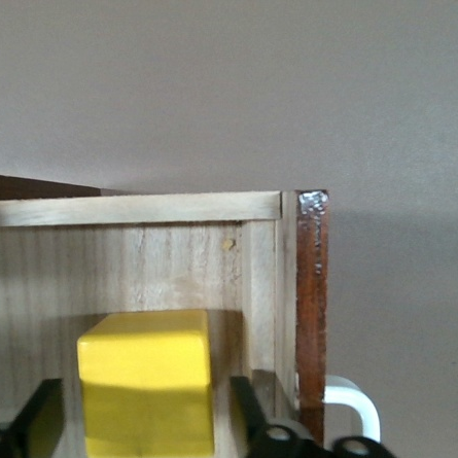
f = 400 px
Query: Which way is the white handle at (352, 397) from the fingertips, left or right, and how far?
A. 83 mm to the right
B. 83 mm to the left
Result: A.
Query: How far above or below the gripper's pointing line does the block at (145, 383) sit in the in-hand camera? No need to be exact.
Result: 12 mm up
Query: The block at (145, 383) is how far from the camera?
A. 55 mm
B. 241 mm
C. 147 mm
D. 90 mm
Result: C.
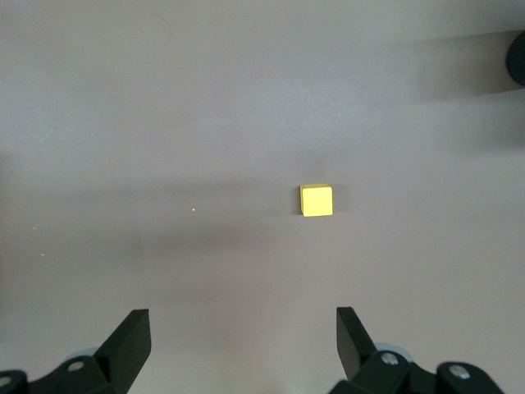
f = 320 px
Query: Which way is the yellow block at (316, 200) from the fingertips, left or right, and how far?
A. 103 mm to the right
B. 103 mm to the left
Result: A.
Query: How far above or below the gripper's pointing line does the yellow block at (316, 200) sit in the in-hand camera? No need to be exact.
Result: 11 mm up
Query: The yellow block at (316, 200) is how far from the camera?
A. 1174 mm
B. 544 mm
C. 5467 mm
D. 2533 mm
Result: B.
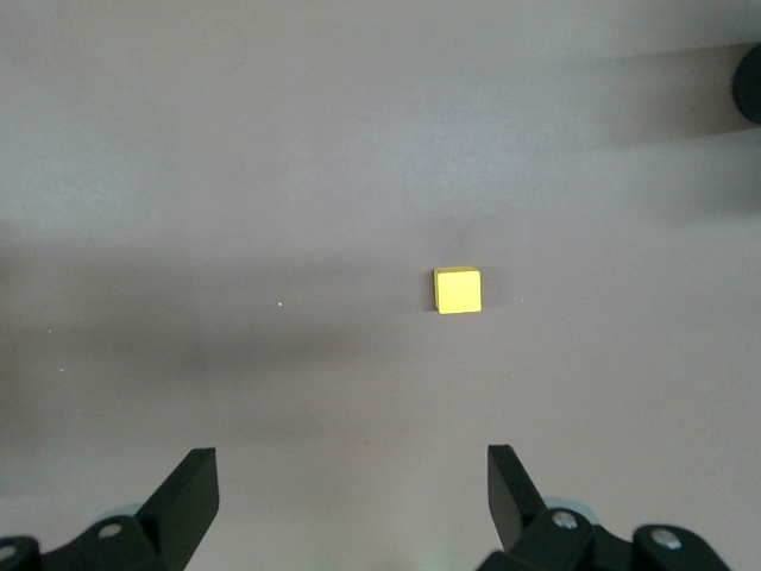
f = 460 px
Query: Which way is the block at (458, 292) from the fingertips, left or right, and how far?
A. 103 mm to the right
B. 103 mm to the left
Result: A.
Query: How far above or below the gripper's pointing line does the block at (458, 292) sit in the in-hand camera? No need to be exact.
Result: 10 mm up
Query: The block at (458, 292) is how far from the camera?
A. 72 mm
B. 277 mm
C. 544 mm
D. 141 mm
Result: C.
